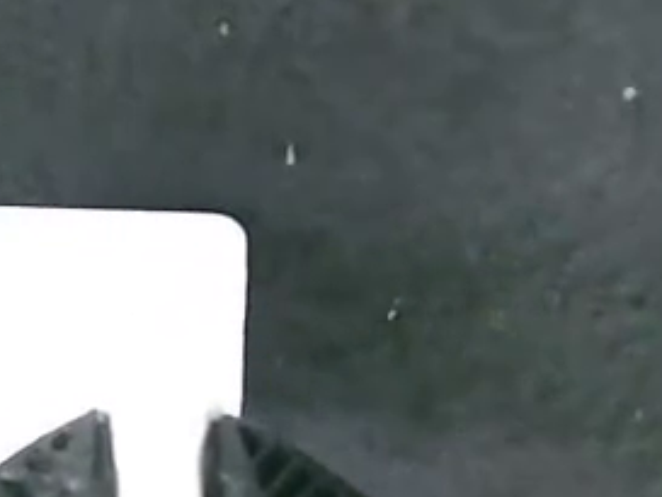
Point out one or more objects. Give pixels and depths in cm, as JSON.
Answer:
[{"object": "white block", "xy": [27, 333], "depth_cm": 13.1}]

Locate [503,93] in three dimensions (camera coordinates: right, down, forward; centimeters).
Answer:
(1.9, -1.7, 12.4)

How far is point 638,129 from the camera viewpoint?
12.7cm

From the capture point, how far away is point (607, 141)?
0.128m

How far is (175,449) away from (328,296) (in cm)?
3.0

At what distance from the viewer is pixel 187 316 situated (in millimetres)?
128

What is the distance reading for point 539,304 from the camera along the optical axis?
0.459 feet

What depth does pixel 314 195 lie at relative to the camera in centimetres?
13.2

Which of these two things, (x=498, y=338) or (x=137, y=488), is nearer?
(x=137, y=488)

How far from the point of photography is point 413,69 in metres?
0.123

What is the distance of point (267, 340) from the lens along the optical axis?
0.471 ft

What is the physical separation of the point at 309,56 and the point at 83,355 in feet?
0.143

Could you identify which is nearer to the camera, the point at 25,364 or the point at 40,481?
the point at 40,481

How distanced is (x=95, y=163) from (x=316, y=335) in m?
0.036

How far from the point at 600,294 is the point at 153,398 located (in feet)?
0.185

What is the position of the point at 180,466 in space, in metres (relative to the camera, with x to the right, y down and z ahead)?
(-0.017, 0.025, 0.122)

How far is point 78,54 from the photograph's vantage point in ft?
0.401

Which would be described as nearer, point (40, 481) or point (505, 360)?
point (40, 481)
